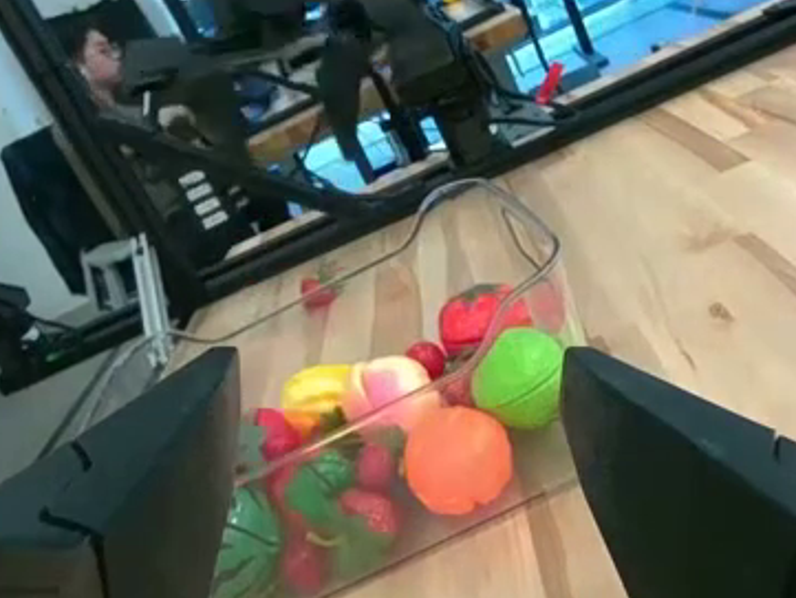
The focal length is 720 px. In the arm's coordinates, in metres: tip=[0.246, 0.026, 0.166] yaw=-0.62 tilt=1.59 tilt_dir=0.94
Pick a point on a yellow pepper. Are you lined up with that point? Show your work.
Yellow pepper: at (314, 391)
Spot straight below the gripper: below the picture
Gap right in the picture ~ -0.086 m
Gap up in the picture ~ 0.231 m
Picture right, in the arm's axes = (cos(yaw), sin(yaw)) = (cos(-0.62), sin(-0.62)) = (0.814, -0.581)
Picture up, in the arm's axes = (-sin(yaw), cos(yaw)) = (0.581, 0.814)
Move = gap right * picture right + gap up * picture up = -0.086 * (0.814, -0.581) + 0.231 * (0.581, 0.814) = (0.064, 0.238) m
New position = tip + move = (0.246, 0.026) + (0.064, 0.238) = (0.310, 0.264) m
Distance to move = sqrt(0.064**2 + 0.238**2) = 0.246 m
Lined up (within 0.02 m)? 0.246 >= 0.02, so no
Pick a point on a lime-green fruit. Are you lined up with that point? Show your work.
Lime-green fruit: at (519, 369)
Spot straight below the gripper: below the picture
Gap right in the picture ~ 0.014 m
Gap up in the picture ~ 0.175 m
Picture right, in the arm's axes = (cos(yaw), sin(yaw)) = (cos(-0.62), sin(-0.62)) = (0.814, -0.581)
Picture up, in the arm's axes = (-sin(yaw), cos(yaw)) = (0.581, 0.814)
Move = gap right * picture right + gap up * picture up = 0.014 * (0.814, -0.581) + 0.175 * (0.581, 0.814) = (0.113, 0.134) m
New position = tip + move = (0.246, 0.026) + (0.113, 0.134) = (0.359, 0.160) m
Distance to move = sqrt(0.113**2 + 0.134**2) = 0.175 m
Lined up (within 0.02 m)? 0.175 >= 0.02, so no
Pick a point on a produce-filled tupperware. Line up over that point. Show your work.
Produce-filled tupperware: at (391, 455)
Spot straight below the gripper: below the picture
Gap right in the picture ~ -0.051 m
Gap up in the picture ~ 0.166 m
Picture right, in the arm's axes = (cos(yaw), sin(yaw)) = (cos(-0.62), sin(-0.62)) = (0.814, -0.581)
Picture up, in the arm's axes = (-sin(yaw), cos(yaw)) = (0.581, 0.814)
Move = gap right * picture right + gap up * picture up = -0.051 * (0.814, -0.581) + 0.166 * (0.581, 0.814) = (0.055, 0.165) m
New position = tip + move = (0.246, 0.026) + (0.055, 0.165) = (0.301, 0.191) m
Distance to move = sqrt(0.055**2 + 0.165**2) = 0.174 m
Lined up before moving (within 0.02 m)? 0.174 >= 0.02, so no
